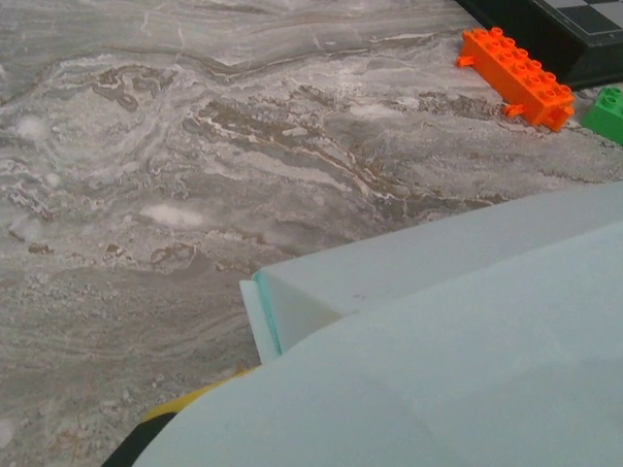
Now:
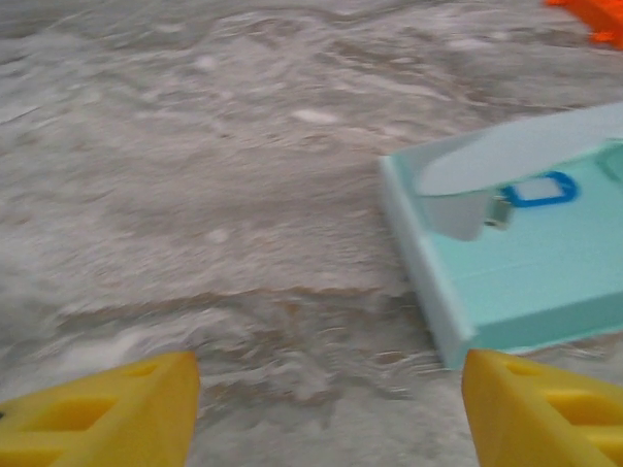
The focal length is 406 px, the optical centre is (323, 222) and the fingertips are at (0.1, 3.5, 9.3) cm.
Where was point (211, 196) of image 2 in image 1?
[1, 357]
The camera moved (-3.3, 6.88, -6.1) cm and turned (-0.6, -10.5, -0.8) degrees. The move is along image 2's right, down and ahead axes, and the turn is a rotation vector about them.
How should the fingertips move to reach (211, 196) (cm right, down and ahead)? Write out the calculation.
Match in image 1: (1, 357)
Lens distortion: small
Corrected for the turn = (1, 357) rotated by (0.6, 10.5, 0.8) degrees = (107, 334)
Shift in y = 334 - 196 = 138 px
Pixels from centre = 334 - 222 = 112 px
Depth = (focal length × move down - pixels from centre × move ahead) / shift = (406 × 6.88 - 112 × (-6.1)) / 138 = (2793.28 - (-683.2)) / 138 = 3476.48 / 138 = 25.2 cm
Right of the camera = (x - centre x) × depth / focal length = (211 - 323) × 25.2 / 406 = -7.0 cm
Down from the camera = (y - centre y) × depth / focal length = (196 - 222) × 25.2 / 406 = -1.6 cm
From the fingertips = (right, down, depth) - fingertips = (-7.0, -1.6, 25.2) - (0.1, 3.5, 9.3) = (-7.1, -5.1, 15.9) cm
Would the fingertips close on that exact spot? no
